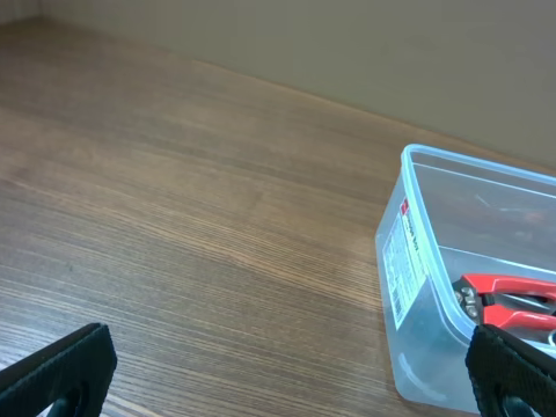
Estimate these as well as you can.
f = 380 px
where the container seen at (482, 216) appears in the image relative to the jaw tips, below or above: above
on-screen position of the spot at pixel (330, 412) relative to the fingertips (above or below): below
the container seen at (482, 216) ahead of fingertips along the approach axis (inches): 9.8
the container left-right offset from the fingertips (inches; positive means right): +7.1
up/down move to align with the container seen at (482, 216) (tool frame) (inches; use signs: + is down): +3.6
